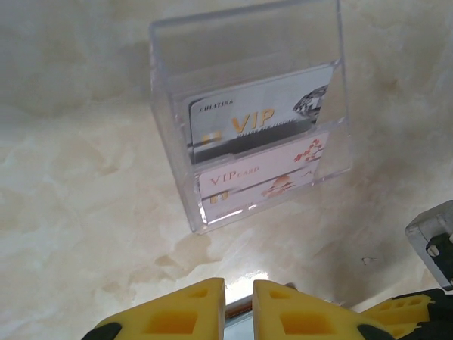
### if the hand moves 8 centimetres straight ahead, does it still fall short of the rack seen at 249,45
Yep.

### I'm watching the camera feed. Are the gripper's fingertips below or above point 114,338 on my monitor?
Above.

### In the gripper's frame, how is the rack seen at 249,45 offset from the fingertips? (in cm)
0.7 centimetres right, 6.8 centimetres up, 16.0 centimetres forward.

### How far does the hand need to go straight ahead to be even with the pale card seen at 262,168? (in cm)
Around 9.6 centimetres.

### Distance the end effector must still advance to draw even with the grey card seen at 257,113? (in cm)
Around 9.7 centimetres.

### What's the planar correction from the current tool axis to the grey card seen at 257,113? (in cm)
1.0 centimetres right, 3.4 centimetres up.

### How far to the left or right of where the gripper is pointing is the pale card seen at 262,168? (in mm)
13 millimetres right.

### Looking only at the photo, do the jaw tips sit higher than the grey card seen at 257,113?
Nope.

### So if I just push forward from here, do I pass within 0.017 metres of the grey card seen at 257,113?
Nope.

